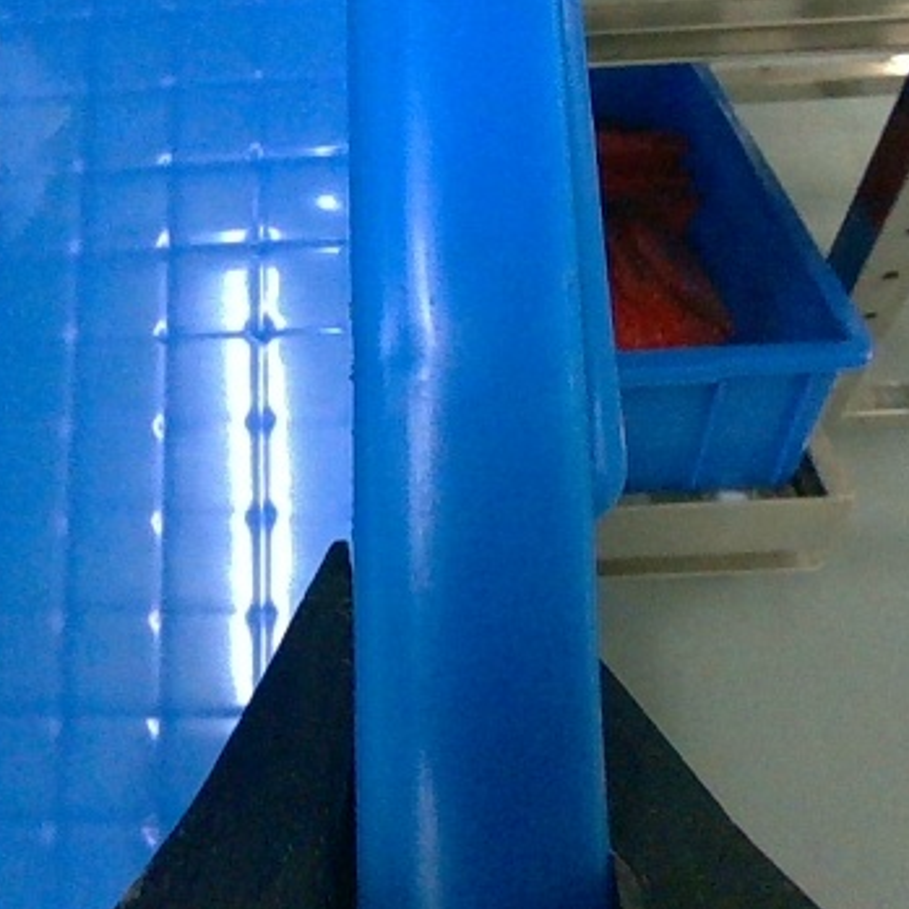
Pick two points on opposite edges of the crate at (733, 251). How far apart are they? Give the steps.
Real size ≈ 35.2 cm
Endpoints: (719, 89), (754, 486)
Size in the image = √((754 - 719)² + (486 - 89)²) = 399 px
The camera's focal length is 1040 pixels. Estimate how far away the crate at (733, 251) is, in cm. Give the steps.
Distance from the camera = focal length · real size / size in the image = 1040 · 35.2 / 399 = 91.7 cm
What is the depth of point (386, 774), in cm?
6.5
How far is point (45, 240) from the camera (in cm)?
24.9
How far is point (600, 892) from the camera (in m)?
0.06
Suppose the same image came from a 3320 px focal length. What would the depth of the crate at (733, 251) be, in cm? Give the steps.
Distance from the camera = focal length · real size / size in the image = 3320 · 35.2 / 399 = 292.9 cm
